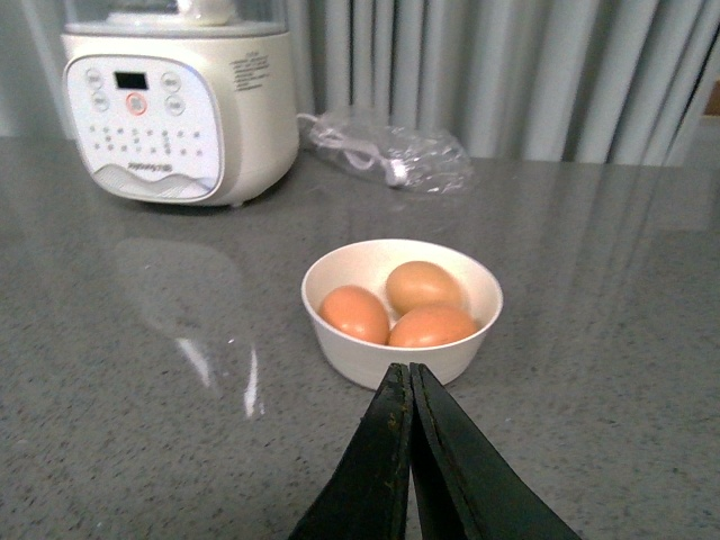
So how far is the surface at x=240, y=462 from the surface at x=145, y=338 in millimeters? Format: JSON Answer: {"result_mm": 126}
Give me the depth of the surface at x=250, y=252. I need it in millimeters. Format: JSON Answer: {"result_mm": 401}
How far away from the viewer does the surface at x=257, y=308 sit in millimeters? Format: JSON Answer: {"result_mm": 328}
